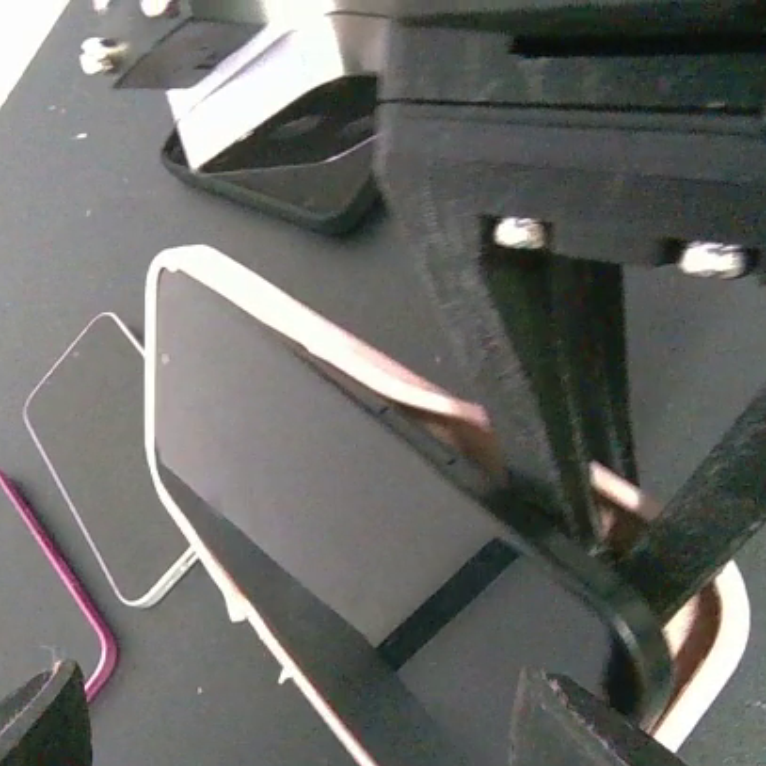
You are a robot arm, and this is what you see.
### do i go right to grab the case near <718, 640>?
Yes.

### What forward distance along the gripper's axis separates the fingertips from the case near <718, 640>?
0.4 inches.

